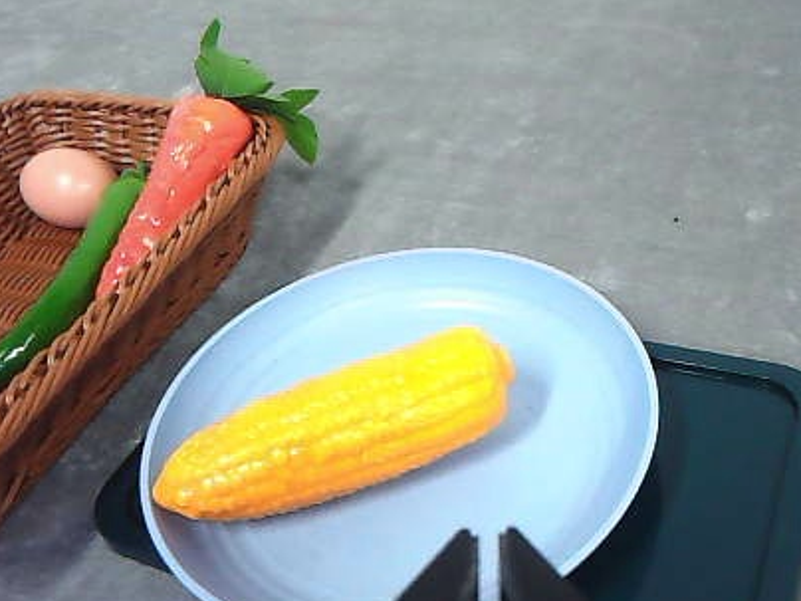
Question: If a tool sweeps the corn rightward in the camera image, does the corn get closer to the green pepper at (42, 314)?
Options: yes | no
Answer: no

Question: If a robot that mixes up left and right were told to grab the one on the right in this view, which of the green pepper at (42, 314) or the corn would it grab?
Options: the corn | the green pepper
Answer: the green pepper

